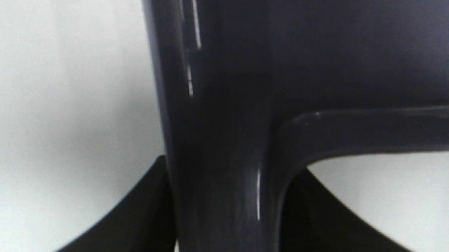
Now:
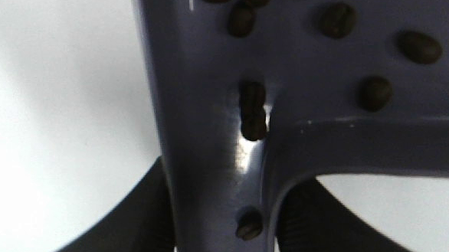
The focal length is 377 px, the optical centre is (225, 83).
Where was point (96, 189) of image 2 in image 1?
[114, 170]
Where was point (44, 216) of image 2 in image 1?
[27, 197]
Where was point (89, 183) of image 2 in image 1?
[109, 162]
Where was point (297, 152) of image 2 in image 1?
moved
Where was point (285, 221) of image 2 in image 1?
on the gripper
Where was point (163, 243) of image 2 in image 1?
on the gripper
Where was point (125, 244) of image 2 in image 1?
on the gripper
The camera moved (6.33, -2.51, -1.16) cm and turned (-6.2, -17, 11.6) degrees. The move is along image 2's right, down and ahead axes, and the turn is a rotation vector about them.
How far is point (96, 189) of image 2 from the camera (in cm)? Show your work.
In image 1: (114, 170)
Lens distortion: small
Corrected for the turn = (114, 170) rotated by (6.2, 17, -11.6) degrees = (244, 134)
Shift in x = 244 - 96 = 148 px
Pixels from centre = 244 - 225 = 19 px
Depth = (focal length * move right - pixels from centre * move ahead) / shift = (377 * 6.33 - 19 * (-1.16)) / 148 = (2386.41 - (-22.04)) / 148 = 2408.45 / 148 = 16.3 cm
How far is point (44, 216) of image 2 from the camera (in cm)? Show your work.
In image 1: (27, 197)
Lens distortion: small
Corrected for the turn = (27, 197) rotated by (6.2, 17, -11.6) degrees = (176, 168)
Shift in x = 176 - 44 = 132 px
Pixels from centre = 176 - 225 = -49 px
Depth = (focal length * move right - pixels from centre * move ahead) / shift = (377 * 6.33 - (-49) * (-1.16)) / 132 = (2386.41 - 56.84) / 132 = 2329.57 / 132 = 17.6 cm
